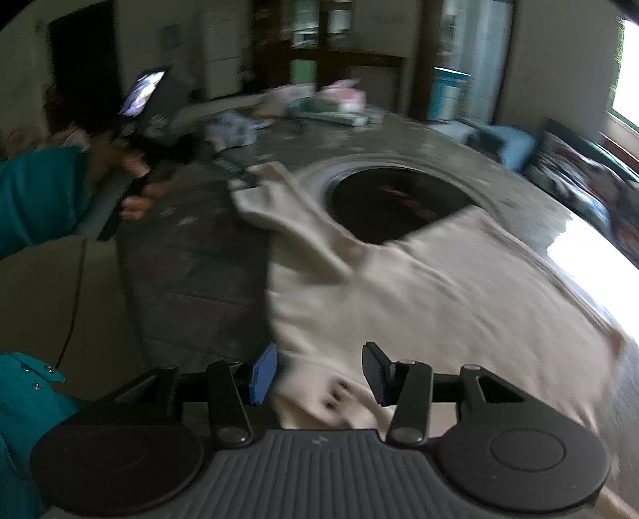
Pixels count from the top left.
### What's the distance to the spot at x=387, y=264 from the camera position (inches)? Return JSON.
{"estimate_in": 10.6}

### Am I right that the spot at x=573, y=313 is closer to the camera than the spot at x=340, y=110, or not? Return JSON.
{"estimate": true}

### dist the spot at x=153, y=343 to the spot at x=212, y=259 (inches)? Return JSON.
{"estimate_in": 4.0}

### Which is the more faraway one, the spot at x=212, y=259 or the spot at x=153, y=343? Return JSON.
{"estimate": "spot at x=212, y=259"}

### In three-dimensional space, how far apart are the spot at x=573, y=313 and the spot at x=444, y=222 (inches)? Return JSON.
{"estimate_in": 7.5}

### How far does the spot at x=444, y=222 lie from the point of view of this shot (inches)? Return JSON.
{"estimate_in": 12.9}

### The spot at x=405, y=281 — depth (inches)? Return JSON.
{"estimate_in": 10.2}

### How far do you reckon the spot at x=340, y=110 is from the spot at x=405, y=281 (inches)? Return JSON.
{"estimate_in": 20.4}

